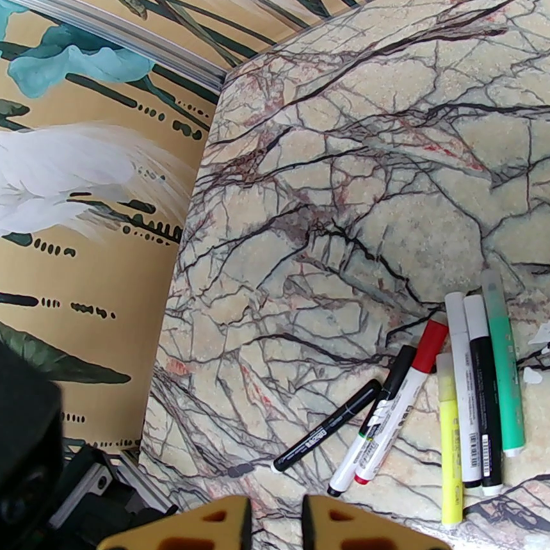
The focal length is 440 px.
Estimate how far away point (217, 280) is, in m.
0.565
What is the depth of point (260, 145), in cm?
57.1
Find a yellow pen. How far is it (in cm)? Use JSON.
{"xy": [447, 395], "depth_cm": 28.0}
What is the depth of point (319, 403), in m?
0.382
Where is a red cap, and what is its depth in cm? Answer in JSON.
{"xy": [436, 333], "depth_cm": 30.0}
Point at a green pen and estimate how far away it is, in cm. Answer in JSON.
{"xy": [490, 278], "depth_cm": 28.0}
